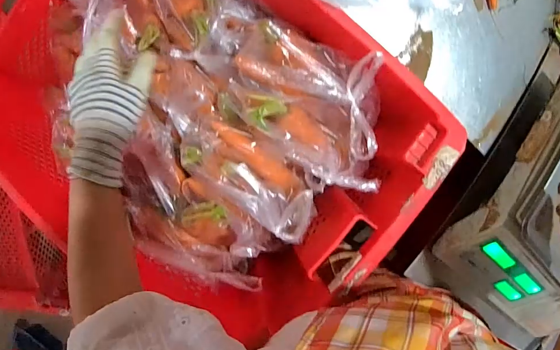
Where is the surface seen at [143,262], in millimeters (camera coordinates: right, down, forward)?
(-199, 131, 481)

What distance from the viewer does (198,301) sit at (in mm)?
491

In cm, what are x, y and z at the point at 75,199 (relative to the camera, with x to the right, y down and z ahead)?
(-18.9, 2.7, 28.9)

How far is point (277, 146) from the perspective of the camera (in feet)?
1.518

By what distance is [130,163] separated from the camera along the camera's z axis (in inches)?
18.70

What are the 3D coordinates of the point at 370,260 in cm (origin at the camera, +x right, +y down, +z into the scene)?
(10.4, 10.2, 39.8)

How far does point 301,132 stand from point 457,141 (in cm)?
19.3

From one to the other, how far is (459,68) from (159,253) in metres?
0.481

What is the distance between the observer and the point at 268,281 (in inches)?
21.12

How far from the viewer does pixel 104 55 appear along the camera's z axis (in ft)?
0.953

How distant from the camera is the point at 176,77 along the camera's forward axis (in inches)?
18.02

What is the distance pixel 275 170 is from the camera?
1.513 ft

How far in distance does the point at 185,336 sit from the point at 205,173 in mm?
213

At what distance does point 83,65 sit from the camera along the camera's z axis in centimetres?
30.7

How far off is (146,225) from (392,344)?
1.213ft

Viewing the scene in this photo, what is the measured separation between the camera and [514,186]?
0.351 metres
